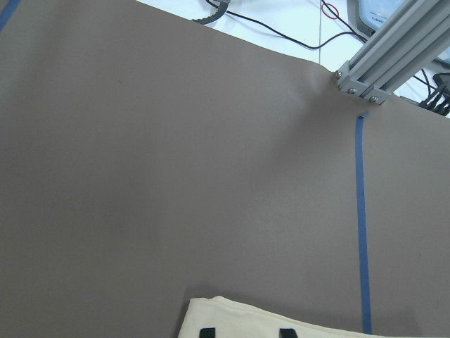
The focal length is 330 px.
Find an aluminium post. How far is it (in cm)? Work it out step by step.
Location: (394, 50)
Endpoints: (379, 29), (419, 69)
Size in pixels = sqrt((419 - 379)**2 + (69 - 29)**2) = 57 px
Real size ~ 6.5 cm
Depth = focal length * real size / size in pixels = 330 * 6.5 / 57 = 37.6 cm
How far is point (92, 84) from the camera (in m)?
0.31
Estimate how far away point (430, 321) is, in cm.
32.2
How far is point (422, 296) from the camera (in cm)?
33.1
